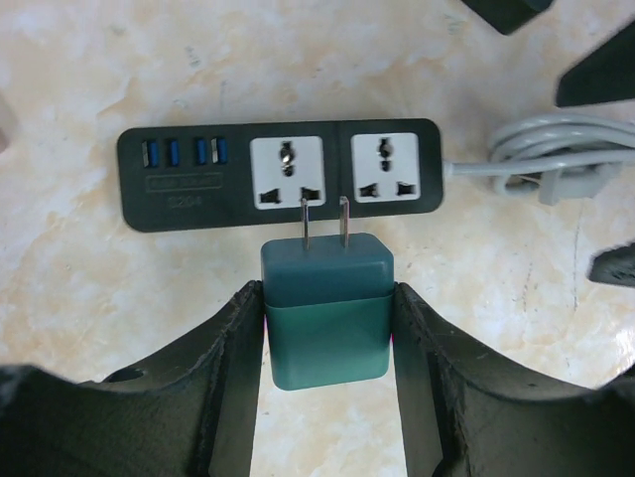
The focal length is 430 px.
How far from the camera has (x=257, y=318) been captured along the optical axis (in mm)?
127

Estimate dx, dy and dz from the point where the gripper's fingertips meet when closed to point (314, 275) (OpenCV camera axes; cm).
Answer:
(-0.5, -0.8, -2.1)

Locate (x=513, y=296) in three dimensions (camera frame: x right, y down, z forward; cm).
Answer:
(12.8, 3.8, 27.6)

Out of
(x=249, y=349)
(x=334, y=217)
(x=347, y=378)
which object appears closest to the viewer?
(x=249, y=349)

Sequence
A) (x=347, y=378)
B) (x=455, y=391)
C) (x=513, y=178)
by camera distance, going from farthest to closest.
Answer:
(x=513, y=178) > (x=347, y=378) > (x=455, y=391)

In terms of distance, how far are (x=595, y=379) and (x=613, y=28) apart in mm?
240

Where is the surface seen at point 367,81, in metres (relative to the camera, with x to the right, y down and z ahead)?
(0.029, -0.091, 0.248)

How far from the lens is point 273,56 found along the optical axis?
0.236m

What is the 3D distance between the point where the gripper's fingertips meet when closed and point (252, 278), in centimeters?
10.1

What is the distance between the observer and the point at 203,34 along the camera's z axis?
0.750 feet

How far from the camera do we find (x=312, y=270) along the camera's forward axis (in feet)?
0.419

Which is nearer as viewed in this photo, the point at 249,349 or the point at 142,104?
the point at 249,349

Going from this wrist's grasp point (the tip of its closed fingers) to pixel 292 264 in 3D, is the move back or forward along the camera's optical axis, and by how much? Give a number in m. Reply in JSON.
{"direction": "back", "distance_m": 0.021}

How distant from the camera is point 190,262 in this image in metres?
0.234

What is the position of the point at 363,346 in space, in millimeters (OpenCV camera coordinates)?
(15, 35, 137)

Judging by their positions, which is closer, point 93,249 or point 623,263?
point 623,263

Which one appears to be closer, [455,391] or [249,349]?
[455,391]

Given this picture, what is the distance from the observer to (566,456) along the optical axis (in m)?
0.045

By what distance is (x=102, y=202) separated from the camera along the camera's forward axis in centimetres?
22.4

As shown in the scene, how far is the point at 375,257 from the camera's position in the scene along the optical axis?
132 mm

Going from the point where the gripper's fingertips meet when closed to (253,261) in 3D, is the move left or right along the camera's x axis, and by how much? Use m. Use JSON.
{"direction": "left", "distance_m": 0.040}

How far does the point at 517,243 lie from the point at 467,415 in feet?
0.773

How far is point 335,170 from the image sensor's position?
8.34 inches

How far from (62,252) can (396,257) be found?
0.597ft

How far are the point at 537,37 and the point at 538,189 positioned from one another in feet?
0.320

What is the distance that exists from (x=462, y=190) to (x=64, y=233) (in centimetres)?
22.5
